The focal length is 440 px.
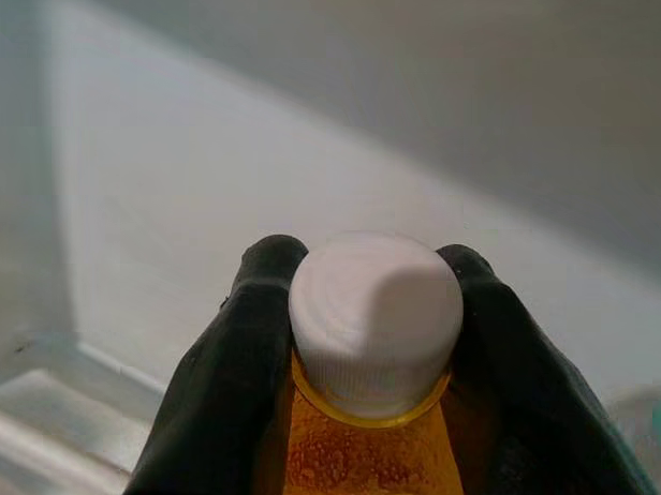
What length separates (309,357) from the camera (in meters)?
0.066

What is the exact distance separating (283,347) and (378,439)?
0.098 feet

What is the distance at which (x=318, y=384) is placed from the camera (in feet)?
0.231

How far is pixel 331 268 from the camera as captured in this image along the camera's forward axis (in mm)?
73

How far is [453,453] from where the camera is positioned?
7.8 cm

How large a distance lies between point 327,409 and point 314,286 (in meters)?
0.021

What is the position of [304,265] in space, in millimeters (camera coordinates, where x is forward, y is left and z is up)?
(74, 4, -3)

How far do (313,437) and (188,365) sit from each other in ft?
0.100

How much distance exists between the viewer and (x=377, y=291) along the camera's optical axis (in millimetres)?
69

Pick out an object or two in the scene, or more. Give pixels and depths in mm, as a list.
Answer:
- orange bottle (353, 460): 84 mm
- white cap (373, 317): 65 mm

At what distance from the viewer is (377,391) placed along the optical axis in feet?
0.224

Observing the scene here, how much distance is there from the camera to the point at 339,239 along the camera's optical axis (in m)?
0.080

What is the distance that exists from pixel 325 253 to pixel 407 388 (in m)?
0.026

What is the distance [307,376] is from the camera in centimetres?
7.1

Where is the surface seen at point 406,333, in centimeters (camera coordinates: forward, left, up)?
(6.4, -1.1, -1.3)
